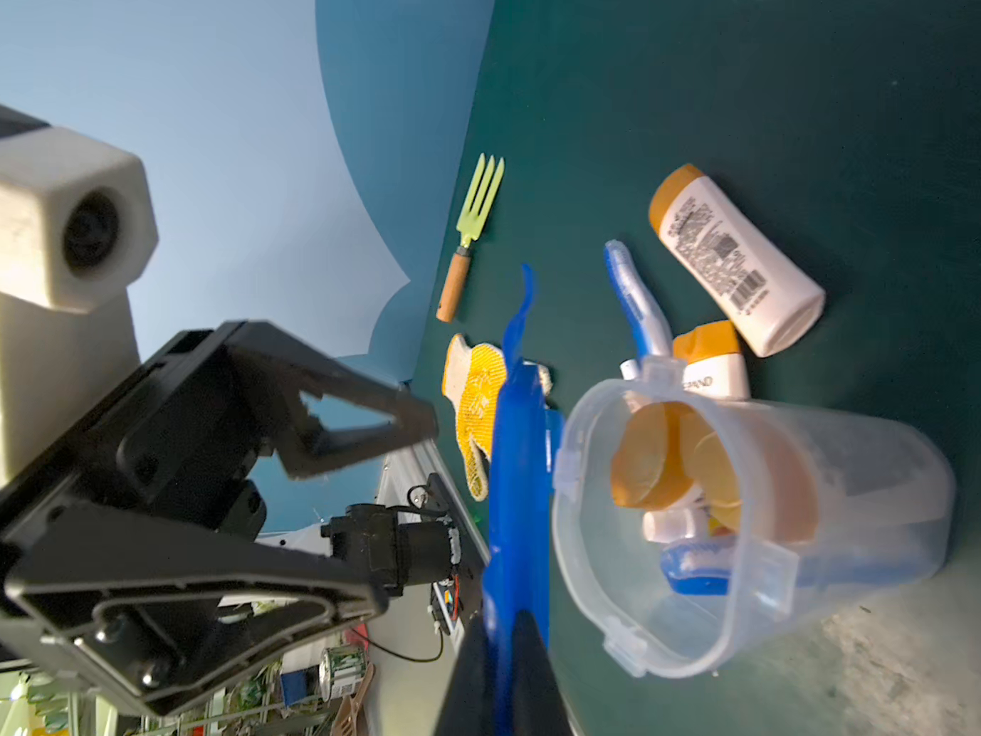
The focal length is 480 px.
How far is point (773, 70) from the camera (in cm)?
26.2
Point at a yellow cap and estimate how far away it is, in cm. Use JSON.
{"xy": [685, 175], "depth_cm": 28.5}
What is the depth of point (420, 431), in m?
0.178
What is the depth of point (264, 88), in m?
0.561
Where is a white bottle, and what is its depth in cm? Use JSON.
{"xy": [771, 300], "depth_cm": 23.0}
